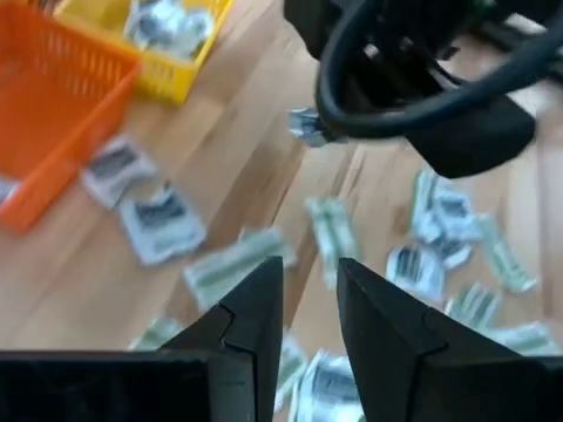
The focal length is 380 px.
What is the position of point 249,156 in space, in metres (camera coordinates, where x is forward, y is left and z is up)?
(0.342, 0.029, 0.049)

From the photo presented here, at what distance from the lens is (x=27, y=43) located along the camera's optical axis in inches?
11.54

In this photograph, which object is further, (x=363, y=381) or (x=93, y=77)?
(x=93, y=77)

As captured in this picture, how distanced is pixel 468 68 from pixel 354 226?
13.94 inches

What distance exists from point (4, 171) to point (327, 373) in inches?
10.55

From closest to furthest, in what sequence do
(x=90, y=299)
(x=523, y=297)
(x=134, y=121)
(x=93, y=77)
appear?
1. (x=90, y=299)
2. (x=93, y=77)
3. (x=134, y=121)
4. (x=523, y=297)

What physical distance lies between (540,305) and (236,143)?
321 millimetres

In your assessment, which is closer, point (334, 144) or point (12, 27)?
point (12, 27)

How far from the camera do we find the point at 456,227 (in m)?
0.37

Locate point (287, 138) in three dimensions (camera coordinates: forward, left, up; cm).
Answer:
(36.8, -0.6, 6.9)

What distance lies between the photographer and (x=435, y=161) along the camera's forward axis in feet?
0.64

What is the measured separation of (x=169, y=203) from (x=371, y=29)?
191 mm

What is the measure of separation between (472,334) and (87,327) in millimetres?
236

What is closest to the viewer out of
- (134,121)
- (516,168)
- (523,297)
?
(134,121)

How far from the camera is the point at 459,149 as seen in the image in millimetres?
185

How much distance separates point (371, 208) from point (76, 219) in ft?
0.81

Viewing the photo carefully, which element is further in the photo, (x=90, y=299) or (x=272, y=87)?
(x=272, y=87)

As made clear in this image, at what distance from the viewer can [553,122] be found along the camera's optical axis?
534mm

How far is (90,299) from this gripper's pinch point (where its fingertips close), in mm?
192

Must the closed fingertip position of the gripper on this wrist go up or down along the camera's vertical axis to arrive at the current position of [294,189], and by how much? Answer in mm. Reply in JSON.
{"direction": "up", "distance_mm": 39}

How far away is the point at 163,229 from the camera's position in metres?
0.28

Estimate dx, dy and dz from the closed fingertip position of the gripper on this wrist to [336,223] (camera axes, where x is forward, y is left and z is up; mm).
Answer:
(222, -39, 9)

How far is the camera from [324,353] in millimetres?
268

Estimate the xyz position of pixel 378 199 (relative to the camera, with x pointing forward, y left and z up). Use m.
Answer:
(0.363, -0.092, 0.011)

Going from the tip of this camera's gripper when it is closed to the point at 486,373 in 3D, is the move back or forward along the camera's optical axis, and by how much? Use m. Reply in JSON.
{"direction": "back", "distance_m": 0.066}

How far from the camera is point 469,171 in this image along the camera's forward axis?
0.19 meters

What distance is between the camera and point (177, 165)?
314 millimetres
